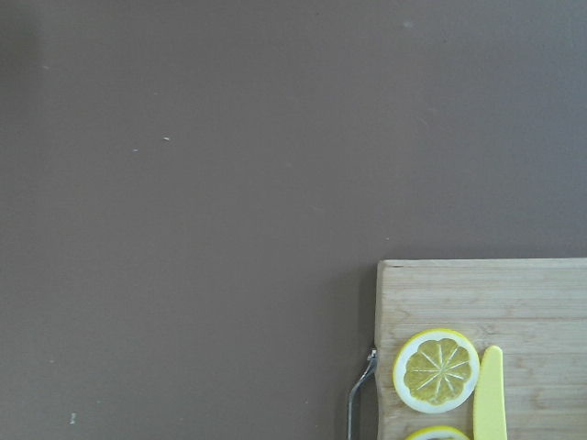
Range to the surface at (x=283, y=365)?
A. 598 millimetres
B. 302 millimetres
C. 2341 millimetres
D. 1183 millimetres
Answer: B
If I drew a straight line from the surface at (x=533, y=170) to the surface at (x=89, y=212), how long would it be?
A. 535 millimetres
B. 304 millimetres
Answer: B
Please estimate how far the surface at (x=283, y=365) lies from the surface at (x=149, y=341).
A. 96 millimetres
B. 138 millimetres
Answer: A
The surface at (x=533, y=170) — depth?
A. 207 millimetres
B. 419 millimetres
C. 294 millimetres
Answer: C
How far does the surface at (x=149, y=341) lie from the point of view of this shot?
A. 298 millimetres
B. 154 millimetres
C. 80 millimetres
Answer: A
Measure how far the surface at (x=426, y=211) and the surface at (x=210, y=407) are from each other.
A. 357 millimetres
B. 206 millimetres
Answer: B
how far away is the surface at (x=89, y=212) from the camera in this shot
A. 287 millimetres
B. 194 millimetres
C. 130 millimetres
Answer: A
